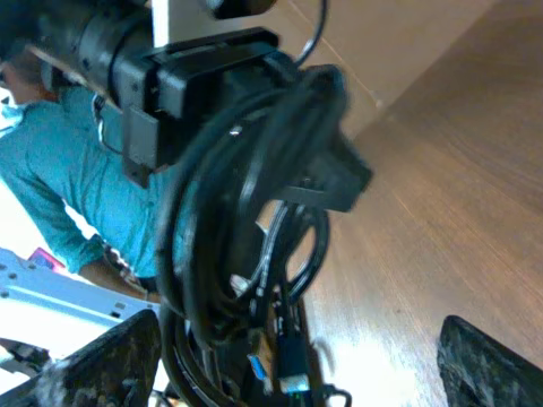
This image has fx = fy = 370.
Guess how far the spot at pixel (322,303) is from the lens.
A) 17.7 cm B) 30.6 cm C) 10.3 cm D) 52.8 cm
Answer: D
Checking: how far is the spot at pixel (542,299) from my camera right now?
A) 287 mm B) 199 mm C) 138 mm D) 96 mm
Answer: A
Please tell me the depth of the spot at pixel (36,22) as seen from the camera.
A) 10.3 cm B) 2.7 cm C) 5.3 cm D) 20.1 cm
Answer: D
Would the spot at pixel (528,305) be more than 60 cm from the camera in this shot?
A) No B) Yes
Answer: A
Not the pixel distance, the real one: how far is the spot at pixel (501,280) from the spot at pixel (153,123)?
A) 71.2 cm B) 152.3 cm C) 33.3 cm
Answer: C
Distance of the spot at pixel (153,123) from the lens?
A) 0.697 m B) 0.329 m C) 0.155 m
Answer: C
